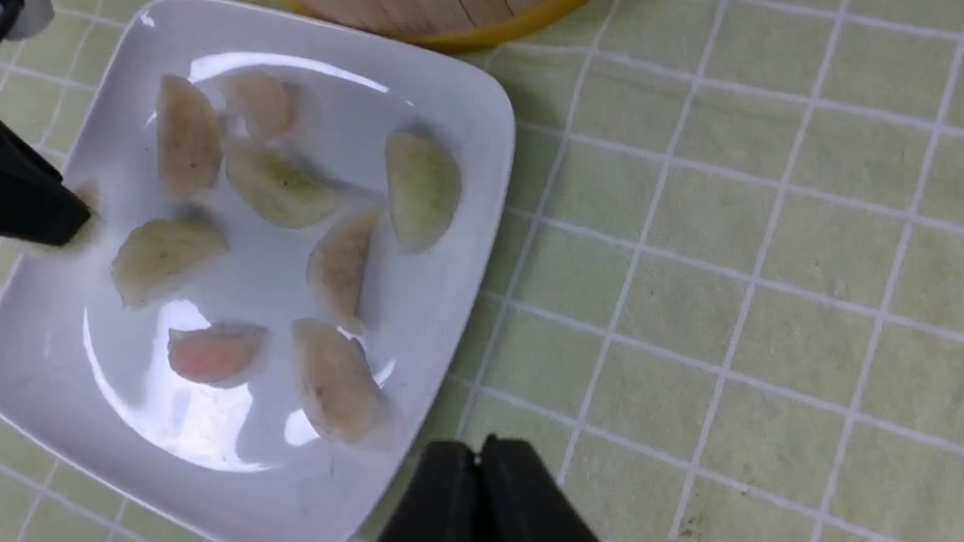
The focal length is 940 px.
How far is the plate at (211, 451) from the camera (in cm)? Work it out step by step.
True size ≈ 24.6 cm
Edge pixels: (144, 504), (363, 33)
Size in pixels = sqrt((363 - 144)^2 + (504 - 33)^2) = 519 px
Depth = focal length * true size / size in pixels = 940 * 24.6 / 519 = 44.6 cm
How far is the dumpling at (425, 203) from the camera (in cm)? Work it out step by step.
True size ≈ 5.1 cm
Edge pixels: (419, 136), (429, 247)
Size in pixels = sqrt((429 - 419)^2 + (247 - 136)^2) = 111 px
Depth = focal length * true size / size in pixels = 940 * 5.1 / 111 = 43.2 cm
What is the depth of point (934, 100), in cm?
37.7
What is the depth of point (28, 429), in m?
0.465
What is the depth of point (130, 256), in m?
0.458
